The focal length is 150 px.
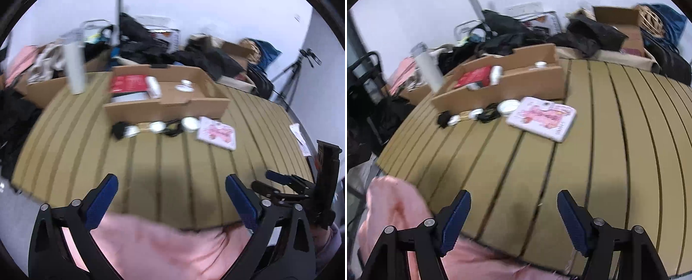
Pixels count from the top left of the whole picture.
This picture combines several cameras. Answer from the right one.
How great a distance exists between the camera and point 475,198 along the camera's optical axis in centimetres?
19.8

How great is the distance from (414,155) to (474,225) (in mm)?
261

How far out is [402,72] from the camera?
3.302 feet

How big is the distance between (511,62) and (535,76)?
0.735ft

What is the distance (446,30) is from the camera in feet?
3.06

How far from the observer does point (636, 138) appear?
0.20 m

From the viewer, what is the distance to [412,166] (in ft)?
0.94

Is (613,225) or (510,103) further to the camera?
(510,103)

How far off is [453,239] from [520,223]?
0.12 metres

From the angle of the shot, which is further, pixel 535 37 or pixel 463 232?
pixel 535 37

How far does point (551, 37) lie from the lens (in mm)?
642

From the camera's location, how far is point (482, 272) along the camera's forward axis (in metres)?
0.12

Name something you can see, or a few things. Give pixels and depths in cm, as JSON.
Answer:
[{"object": "pink booklet", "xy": [541, 118], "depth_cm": 24.9}, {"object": "counter", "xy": [603, 145], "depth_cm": 20.7}]

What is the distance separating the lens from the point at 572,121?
252 millimetres

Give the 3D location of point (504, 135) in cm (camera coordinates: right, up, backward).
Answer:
(-2.6, 0.9, -26.6)

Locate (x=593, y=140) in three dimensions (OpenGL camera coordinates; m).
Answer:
(0.116, 0.002, -0.218)

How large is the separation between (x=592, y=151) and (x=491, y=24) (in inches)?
33.42

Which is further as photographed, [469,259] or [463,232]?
[463,232]
